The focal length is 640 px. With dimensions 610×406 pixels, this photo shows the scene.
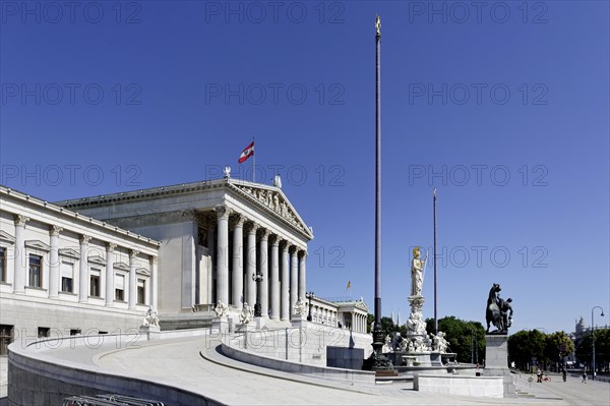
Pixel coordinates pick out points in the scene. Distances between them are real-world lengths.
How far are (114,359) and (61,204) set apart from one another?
45.7 meters

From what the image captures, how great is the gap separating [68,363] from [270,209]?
56.2 meters

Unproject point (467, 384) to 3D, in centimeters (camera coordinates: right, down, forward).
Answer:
(533, 594, 2091)

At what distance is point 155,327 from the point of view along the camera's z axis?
40.1 metres

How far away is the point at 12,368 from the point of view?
2197 centimetres

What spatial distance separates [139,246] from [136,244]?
547mm

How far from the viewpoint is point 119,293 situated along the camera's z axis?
57.9 m

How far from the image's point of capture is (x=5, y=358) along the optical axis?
33.5 meters

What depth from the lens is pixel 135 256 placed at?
60.5 metres

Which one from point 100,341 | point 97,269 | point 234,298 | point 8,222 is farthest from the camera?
point 234,298

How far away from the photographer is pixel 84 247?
52.7m

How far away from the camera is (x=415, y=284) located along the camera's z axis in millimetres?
37688

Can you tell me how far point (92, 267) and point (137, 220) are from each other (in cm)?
1235

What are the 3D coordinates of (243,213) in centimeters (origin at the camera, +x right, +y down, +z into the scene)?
(-649, 107, 6719)

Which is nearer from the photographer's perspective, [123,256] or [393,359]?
[393,359]

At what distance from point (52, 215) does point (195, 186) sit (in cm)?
1705

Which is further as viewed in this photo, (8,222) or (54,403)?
(8,222)

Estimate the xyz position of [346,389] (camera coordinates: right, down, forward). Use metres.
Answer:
(1.26, 5.67, 19.41)

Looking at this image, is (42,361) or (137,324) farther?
(137,324)

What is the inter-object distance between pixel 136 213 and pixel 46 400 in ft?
158

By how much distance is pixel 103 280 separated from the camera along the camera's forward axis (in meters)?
55.3

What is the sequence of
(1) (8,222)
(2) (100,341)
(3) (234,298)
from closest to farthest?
1. (2) (100,341)
2. (1) (8,222)
3. (3) (234,298)

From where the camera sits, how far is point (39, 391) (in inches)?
747
